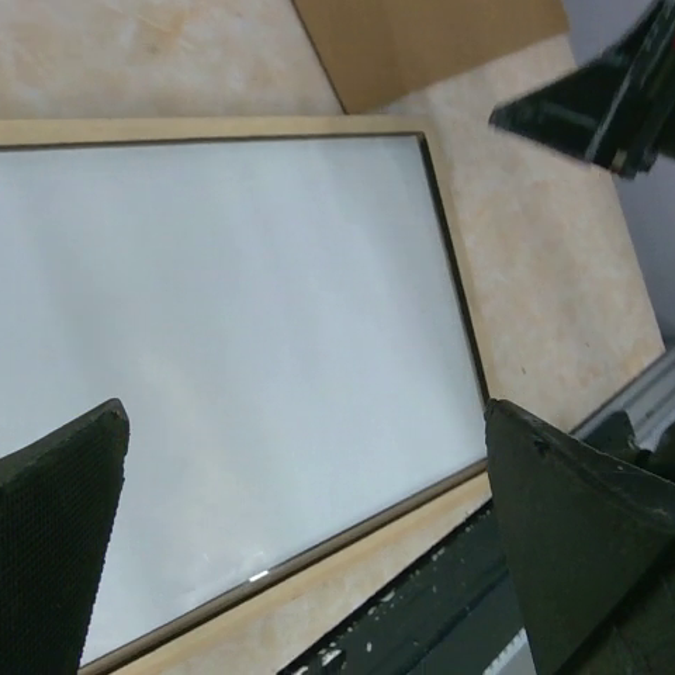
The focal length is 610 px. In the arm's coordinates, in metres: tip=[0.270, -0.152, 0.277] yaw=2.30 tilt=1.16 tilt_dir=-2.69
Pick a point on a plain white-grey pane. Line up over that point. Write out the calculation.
Plain white-grey pane: pixel (203, 280)
Going straight down, the gripper lands at: (76, 446)
Gap right in the picture ≈ 0.075 m
Gap up in the picture ≈ 0.115 m
Picture right, in the arm's axes = (cos(yaw), sin(yaw)) = (cos(2.30), sin(2.30)) = (-0.666, 0.746)
Picture up, in the arm's axes = (-sin(yaw), cos(yaw)) = (-0.746, -0.666)
Move = gap right · picture right + gap up · picture up = 0.075 · (-0.666, 0.746) + 0.115 · (-0.746, -0.666) = (-0.136, -0.021) m
New position = tip + move = (0.270, -0.152) + (-0.136, -0.021) = (0.134, -0.173) m
Length of the move = √((-0.136)² + (-0.021)²) = 0.138 m
Lined up before moving (within 0.02 m)? 0.138 ≥ 0.02, so no
